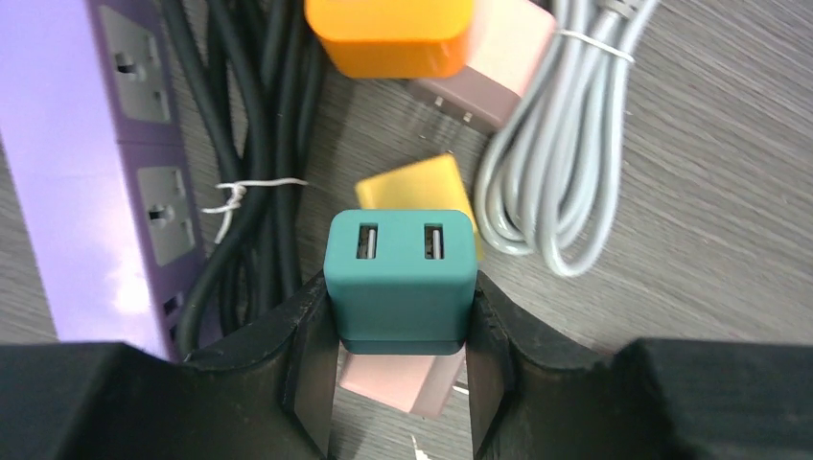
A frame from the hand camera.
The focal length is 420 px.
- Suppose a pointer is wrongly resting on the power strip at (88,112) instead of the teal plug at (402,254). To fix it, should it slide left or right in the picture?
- Right
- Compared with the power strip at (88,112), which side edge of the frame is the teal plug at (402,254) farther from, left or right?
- Left
